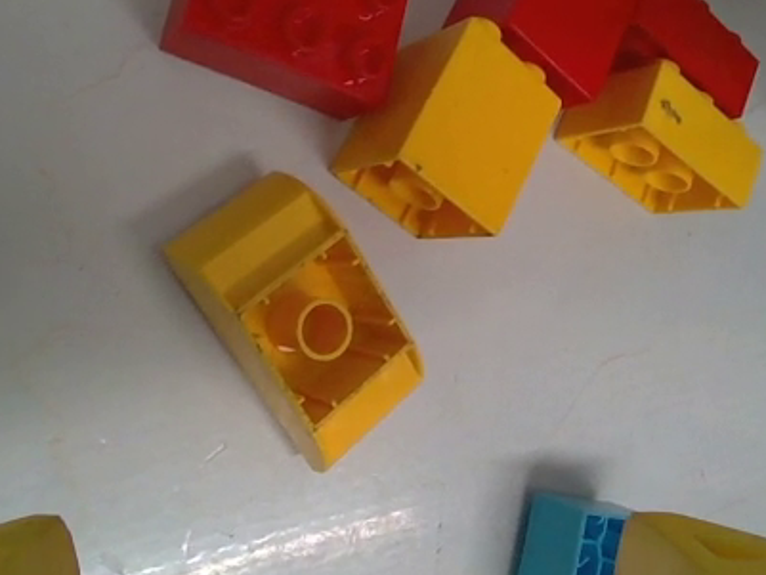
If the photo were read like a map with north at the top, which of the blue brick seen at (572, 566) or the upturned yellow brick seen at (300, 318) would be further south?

The blue brick

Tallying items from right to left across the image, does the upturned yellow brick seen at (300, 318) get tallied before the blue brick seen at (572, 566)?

No

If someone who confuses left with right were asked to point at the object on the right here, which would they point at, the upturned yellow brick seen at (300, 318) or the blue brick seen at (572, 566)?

The upturned yellow brick

